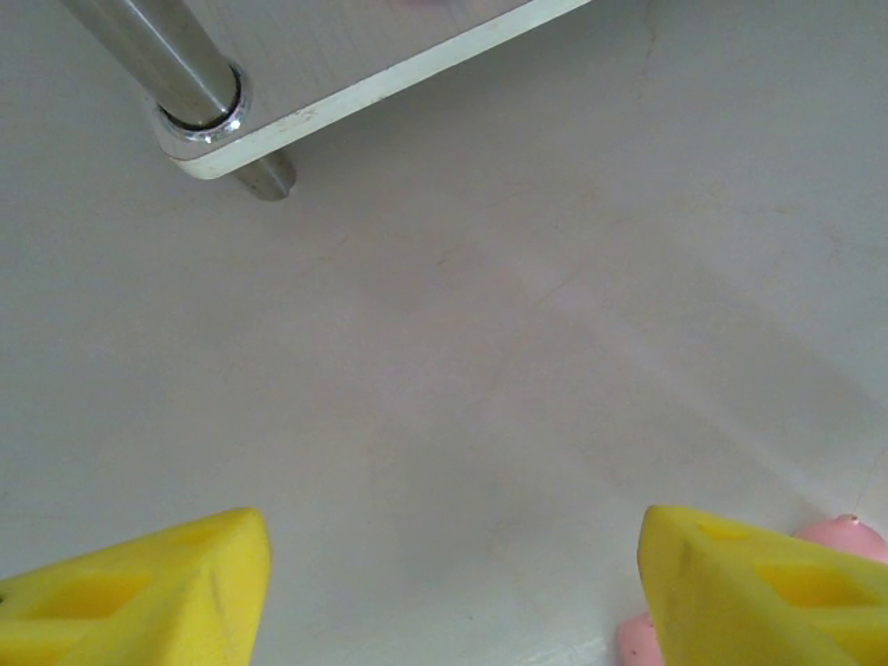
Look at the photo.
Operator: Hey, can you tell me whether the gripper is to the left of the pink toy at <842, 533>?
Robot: yes
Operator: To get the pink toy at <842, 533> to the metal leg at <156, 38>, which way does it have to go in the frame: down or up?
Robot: up
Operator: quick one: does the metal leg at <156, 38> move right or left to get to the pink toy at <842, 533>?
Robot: right
